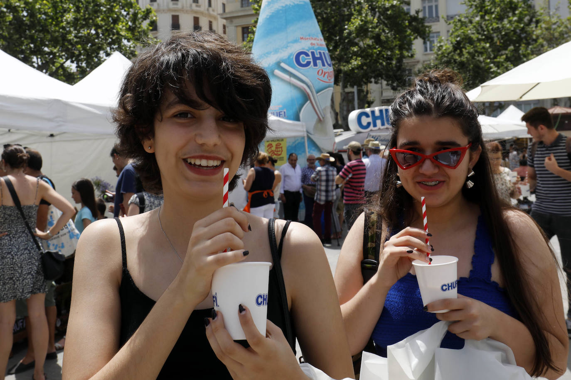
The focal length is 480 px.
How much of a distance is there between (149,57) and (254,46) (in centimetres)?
1364

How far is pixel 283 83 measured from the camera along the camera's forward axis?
553 inches

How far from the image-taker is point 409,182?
191 centimetres

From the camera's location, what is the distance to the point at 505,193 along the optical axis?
2.91 metres

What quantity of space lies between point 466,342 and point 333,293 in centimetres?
47

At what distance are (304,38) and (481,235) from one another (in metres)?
12.9

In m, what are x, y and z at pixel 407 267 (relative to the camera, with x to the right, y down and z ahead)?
(0.44, 0.28, 1.74)

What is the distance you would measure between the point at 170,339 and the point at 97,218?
215 inches

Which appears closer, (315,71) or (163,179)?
(163,179)

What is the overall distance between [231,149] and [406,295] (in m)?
0.91

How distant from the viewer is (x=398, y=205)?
209cm

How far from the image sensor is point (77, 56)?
76.0 feet

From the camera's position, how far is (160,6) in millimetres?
57938

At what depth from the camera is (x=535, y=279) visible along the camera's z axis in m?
1.75

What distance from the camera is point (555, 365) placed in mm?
1732

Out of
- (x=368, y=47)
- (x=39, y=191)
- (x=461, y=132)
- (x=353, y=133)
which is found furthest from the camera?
(x=368, y=47)

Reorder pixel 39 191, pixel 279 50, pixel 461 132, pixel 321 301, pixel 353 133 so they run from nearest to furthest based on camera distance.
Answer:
pixel 321 301
pixel 461 132
pixel 39 191
pixel 279 50
pixel 353 133

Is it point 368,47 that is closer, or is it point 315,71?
point 315,71

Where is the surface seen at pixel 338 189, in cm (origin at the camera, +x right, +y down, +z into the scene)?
(118, -1, 1080)

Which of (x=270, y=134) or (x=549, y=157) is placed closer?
(x=270, y=134)

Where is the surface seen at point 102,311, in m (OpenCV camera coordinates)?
(-0.50, 0.33, 1.31)

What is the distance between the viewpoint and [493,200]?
1.94 meters

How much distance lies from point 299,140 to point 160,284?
1185cm
